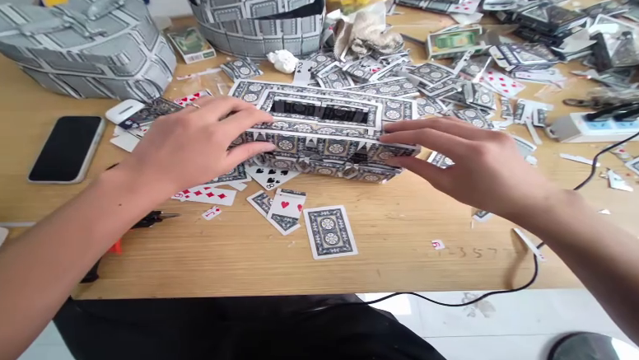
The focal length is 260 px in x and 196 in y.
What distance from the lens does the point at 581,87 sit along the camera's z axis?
520 millimetres

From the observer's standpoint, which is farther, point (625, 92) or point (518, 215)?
point (625, 92)

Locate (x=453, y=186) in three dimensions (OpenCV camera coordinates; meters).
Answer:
(0.120, 0.009, 0.250)

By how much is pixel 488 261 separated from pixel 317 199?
9.41 inches

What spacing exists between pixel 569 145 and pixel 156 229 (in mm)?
638

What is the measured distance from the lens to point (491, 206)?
24.1 centimetres

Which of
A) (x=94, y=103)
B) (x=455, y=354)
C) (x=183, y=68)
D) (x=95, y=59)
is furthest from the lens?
(x=455, y=354)

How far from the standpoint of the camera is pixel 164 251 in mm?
300

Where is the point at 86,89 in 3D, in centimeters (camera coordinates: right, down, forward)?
(-38.1, -19.5, 38.9)

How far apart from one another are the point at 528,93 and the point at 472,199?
401 millimetres

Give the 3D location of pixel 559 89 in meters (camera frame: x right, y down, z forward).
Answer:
(0.411, -0.205, 0.502)

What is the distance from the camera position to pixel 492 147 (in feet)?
0.715

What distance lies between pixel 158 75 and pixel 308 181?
0.329 m

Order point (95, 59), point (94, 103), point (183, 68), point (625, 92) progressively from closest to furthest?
point (95, 59) < point (94, 103) < point (183, 68) < point (625, 92)

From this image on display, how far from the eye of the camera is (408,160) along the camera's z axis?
0.925ft

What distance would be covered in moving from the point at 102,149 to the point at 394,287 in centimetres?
49.1

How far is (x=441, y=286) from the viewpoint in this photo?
31.9 centimetres

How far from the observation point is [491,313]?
3.347 ft

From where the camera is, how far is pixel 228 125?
228mm

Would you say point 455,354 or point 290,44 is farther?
point 455,354

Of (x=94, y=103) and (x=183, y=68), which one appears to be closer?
(x=94, y=103)

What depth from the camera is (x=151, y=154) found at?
8.32 inches

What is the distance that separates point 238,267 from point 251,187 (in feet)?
0.458
